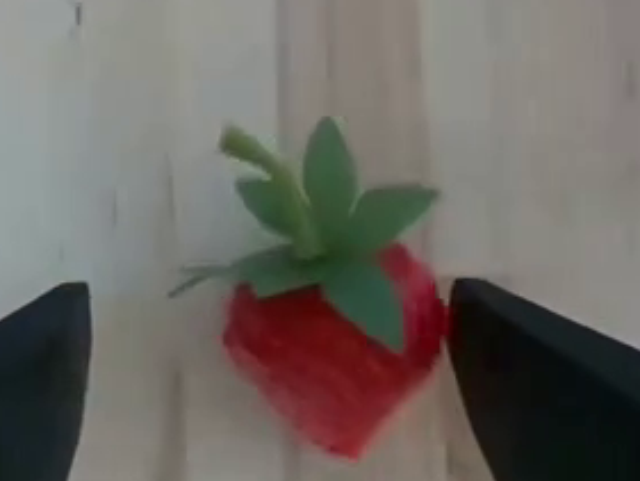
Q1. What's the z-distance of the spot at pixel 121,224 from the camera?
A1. approx. 127 mm

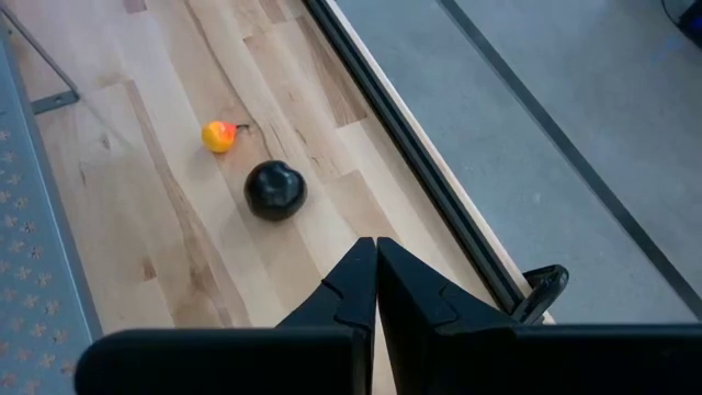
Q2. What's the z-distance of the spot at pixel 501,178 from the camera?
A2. approx. 1437 mm

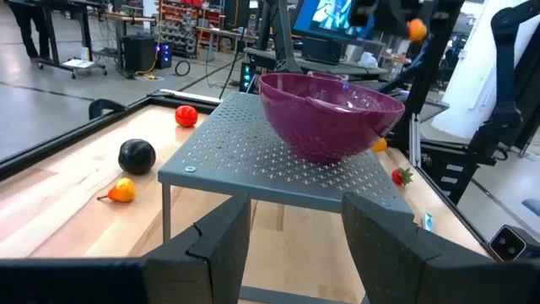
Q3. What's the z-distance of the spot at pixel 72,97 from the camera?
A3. approx. 2644 mm

